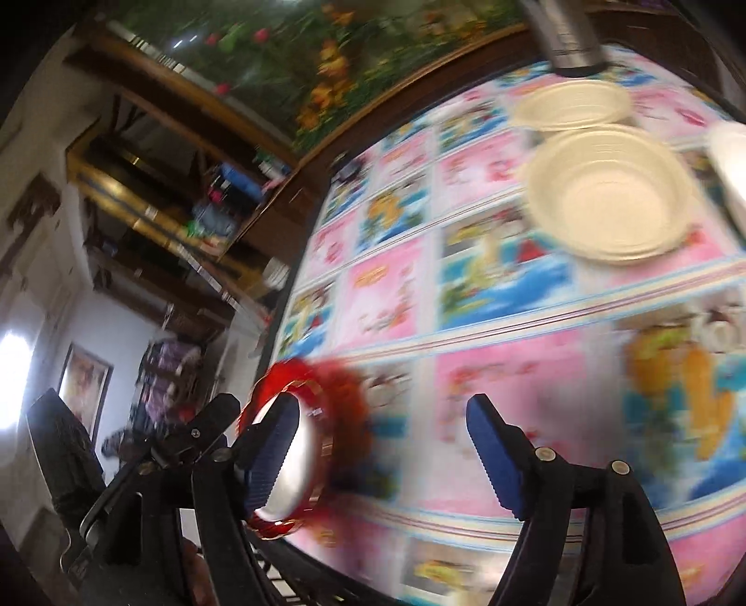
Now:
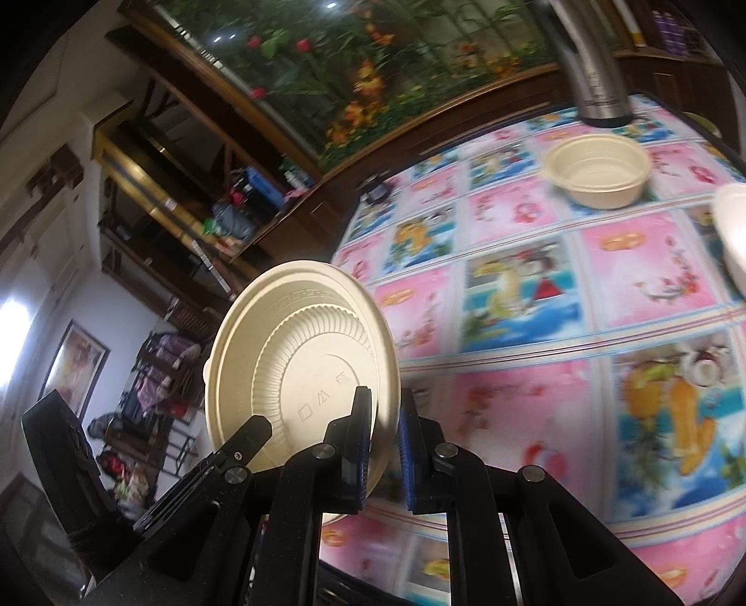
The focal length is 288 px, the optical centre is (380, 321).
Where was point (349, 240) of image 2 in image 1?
[324, 222]
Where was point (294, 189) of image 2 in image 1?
[271, 180]
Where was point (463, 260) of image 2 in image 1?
[437, 228]
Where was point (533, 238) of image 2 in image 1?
[510, 197]
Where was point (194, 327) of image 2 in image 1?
[191, 330]
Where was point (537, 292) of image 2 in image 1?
[519, 255]
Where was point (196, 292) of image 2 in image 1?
[190, 296]
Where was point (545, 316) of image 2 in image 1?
[530, 281]
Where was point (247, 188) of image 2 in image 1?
[224, 185]
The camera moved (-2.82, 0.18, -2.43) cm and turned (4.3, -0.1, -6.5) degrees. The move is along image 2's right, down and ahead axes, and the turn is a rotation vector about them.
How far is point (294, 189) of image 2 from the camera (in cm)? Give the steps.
Same point in image 1: (271, 180)
Lens distortion: too large to triangulate
Estimated depth ≈ 152.4 cm
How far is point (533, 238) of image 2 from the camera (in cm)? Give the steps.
Same point in image 1: (510, 197)
Lens distortion: too large to triangulate
Estimated depth ≈ 28.9 cm
